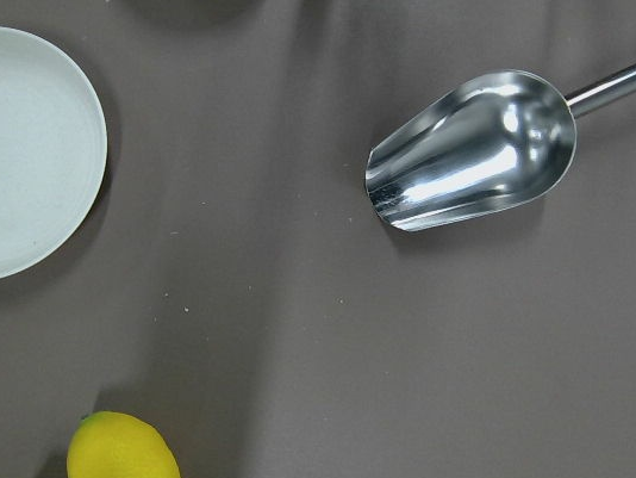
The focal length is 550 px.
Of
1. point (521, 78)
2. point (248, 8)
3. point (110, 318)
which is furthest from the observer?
point (248, 8)

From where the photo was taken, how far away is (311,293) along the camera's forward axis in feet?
1.370

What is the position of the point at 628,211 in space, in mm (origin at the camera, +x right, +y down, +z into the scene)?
(233, -21, 424)

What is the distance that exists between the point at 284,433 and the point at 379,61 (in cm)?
29.5

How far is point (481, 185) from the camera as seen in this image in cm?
39.7

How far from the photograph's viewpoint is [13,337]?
41.4 centimetres

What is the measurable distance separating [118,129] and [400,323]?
269mm

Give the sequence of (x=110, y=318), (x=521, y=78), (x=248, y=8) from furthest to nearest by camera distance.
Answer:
(x=248, y=8), (x=110, y=318), (x=521, y=78)

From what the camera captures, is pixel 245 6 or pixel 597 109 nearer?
pixel 597 109

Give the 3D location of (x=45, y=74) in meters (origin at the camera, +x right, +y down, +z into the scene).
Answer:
(-0.218, -0.132, 0.431)

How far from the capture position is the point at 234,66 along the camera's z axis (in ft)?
1.438

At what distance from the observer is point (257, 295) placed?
1.370 feet

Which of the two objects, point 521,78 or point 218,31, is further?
point 218,31

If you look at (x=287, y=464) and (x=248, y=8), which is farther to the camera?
(x=248, y=8)

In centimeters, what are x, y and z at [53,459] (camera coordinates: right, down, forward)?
(-19.7, 16.4, 40.4)

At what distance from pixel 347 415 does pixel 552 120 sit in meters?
0.255

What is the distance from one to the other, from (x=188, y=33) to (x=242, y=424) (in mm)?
310

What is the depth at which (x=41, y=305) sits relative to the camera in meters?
0.417

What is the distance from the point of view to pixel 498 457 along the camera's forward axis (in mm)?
404

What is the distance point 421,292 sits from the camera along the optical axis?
41.8 cm

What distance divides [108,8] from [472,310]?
37.8cm

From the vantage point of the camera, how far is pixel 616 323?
1.360ft

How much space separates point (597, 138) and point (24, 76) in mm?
455
